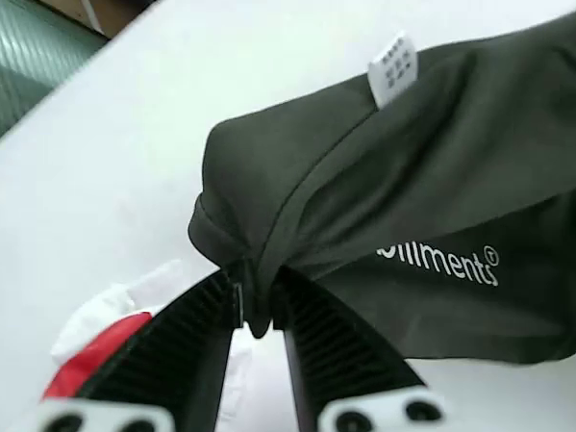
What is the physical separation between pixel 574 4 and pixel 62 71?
3.477 feet

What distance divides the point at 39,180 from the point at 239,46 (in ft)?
0.862

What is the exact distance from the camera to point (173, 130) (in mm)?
406

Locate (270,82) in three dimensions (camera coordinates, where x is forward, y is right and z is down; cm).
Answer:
(37.2, -1.5, -11.5)

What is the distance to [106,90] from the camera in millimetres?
442

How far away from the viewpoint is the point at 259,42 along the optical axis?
1.245ft

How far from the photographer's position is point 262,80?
376 millimetres

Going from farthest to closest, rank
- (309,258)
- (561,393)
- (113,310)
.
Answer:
(113,310), (561,393), (309,258)

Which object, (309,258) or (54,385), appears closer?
(309,258)

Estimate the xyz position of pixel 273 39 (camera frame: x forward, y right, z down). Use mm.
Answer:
(373, -12, -151)

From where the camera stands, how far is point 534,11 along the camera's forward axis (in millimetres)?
299

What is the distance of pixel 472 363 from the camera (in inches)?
11.57

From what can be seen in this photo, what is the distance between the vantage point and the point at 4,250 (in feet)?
1.557

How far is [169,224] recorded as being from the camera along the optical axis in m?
0.396

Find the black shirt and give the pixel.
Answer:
(437, 165)

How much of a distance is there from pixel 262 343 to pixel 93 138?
0.888ft

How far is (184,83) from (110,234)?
16.2 centimetres

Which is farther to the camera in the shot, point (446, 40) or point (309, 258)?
point (446, 40)
